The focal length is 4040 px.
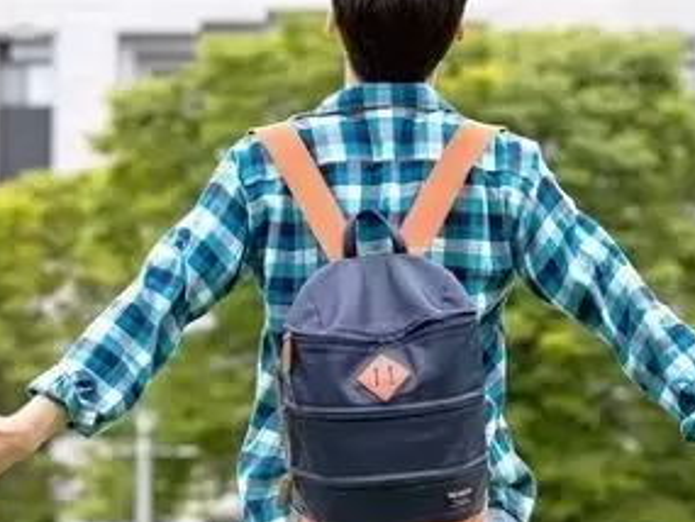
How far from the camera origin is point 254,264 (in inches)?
224

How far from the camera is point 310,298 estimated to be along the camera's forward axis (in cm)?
543

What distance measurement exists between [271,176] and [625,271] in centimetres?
52

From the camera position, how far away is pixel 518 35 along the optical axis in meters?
52.4

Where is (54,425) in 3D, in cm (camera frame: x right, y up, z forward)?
(-40, -22, 551)

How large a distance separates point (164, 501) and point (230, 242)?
2120 inches

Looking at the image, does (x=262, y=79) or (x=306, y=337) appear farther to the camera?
(x=262, y=79)

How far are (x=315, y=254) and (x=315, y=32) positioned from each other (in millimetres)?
44971

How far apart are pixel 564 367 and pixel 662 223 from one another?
2.73 metres

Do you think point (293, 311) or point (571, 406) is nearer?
point (293, 311)

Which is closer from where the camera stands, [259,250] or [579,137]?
[259,250]

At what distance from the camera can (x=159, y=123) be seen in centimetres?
5041

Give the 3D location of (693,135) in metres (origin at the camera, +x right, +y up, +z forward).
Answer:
(4.31, 1.56, 50.19)

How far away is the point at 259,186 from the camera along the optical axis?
5619 mm

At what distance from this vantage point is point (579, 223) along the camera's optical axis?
571 centimetres

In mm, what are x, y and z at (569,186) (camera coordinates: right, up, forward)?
(2659, 891, 48374)

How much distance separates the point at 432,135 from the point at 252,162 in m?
0.26

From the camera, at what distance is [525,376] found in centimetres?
4667

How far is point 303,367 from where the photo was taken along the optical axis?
5.38m

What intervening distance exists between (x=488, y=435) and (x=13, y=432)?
0.65 m

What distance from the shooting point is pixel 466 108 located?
49.9 meters
